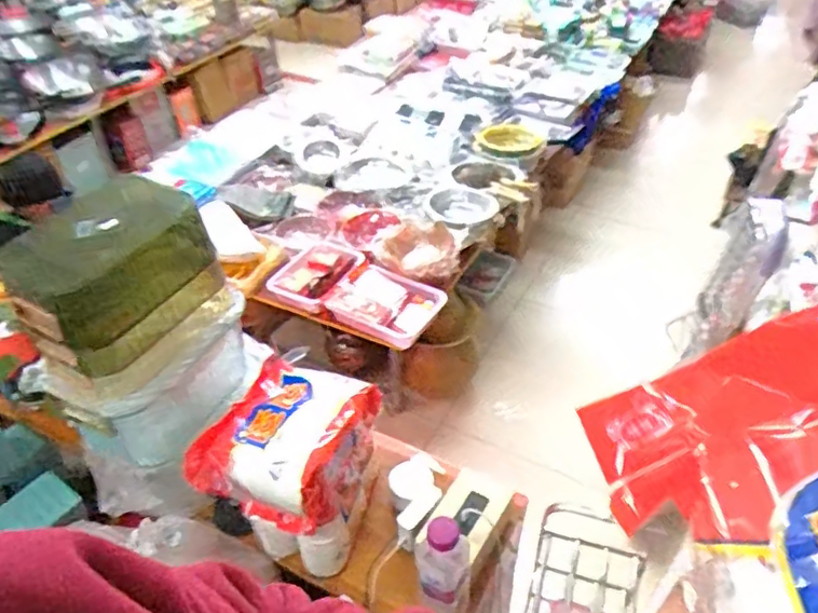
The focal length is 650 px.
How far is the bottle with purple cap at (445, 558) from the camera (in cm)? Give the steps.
Edge pixels: (442, 515), (442, 612)
Physical size ≈ 11.8 cm
Size in pixels = 612 - 515 = 97 px
Depth = focal length × physical size / size in pixels = 650 × 11.8 / 97 = 79.1 cm
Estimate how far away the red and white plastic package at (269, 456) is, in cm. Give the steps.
Edge pixels: (191, 445), (348, 508)
Physical size ≈ 23.6 cm
Size in pixels = √((348 - 191)² + (508 - 445)²) = 169 px
Depth = focal length × physical size / size in pixels = 650 × 23.6 / 169 = 90.8 cm
